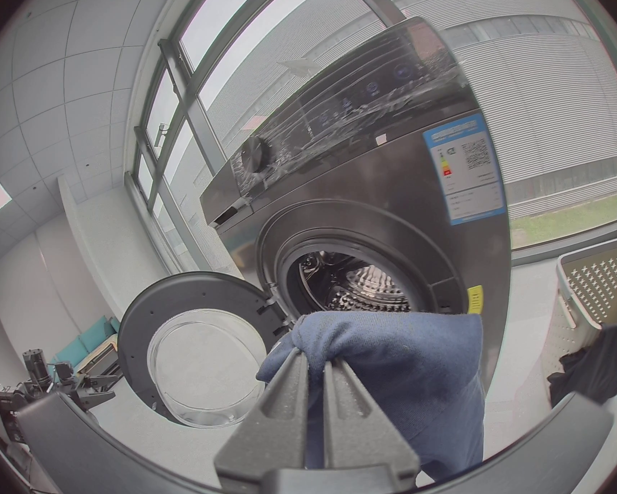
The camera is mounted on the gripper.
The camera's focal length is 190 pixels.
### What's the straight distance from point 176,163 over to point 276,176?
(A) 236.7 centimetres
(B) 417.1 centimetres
(A) 236.7 centimetres

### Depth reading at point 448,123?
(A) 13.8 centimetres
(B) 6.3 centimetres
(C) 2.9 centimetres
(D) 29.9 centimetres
(A) 13.8 centimetres

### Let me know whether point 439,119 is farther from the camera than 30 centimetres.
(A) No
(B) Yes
(A) No

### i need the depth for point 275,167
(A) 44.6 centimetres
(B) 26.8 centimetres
(B) 26.8 centimetres

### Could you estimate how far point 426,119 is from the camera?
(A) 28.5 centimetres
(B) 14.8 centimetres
(B) 14.8 centimetres

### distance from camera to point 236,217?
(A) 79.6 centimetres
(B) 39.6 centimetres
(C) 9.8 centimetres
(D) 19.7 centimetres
(B) 39.6 centimetres

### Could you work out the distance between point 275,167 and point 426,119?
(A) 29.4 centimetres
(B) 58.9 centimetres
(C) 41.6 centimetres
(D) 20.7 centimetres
(D) 20.7 centimetres

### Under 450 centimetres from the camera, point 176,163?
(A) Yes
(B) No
(A) Yes

